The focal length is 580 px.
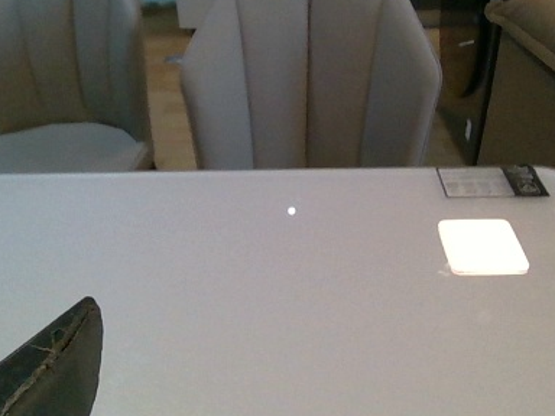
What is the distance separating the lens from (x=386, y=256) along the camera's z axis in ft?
2.188

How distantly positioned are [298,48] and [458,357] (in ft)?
2.154

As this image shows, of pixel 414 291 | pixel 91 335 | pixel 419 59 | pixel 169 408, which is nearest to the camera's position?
pixel 91 335

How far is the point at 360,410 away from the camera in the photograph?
19.41 inches

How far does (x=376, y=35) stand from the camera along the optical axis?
3.246 ft

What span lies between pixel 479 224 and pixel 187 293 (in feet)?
1.204

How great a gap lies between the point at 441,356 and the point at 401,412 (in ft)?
0.261

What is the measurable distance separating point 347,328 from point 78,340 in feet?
1.653

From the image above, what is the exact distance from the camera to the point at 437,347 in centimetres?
55.1

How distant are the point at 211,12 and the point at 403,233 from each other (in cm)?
54.2

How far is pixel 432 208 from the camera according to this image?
742 mm

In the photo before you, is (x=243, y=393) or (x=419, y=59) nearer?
(x=243, y=393)

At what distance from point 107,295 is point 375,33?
64.5 cm

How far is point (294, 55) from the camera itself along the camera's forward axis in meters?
1.023

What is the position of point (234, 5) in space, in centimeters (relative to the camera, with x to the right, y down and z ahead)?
(-7.4, -35.4, 99.4)

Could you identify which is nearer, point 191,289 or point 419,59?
point 191,289

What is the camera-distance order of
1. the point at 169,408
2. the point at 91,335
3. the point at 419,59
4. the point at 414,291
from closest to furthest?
the point at 91,335 → the point at 169,408 → the point at 414,291 → the point at 419,59

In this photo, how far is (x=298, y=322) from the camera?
0.583 metres

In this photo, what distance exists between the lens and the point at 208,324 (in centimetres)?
58.4

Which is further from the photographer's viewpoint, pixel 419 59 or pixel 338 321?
pixel 419 59

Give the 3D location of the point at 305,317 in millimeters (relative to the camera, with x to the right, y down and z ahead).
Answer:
(29, 111, 589)

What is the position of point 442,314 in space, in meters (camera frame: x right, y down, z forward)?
(0.170, 0.109, 0.588)

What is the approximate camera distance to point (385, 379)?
52.2 cm
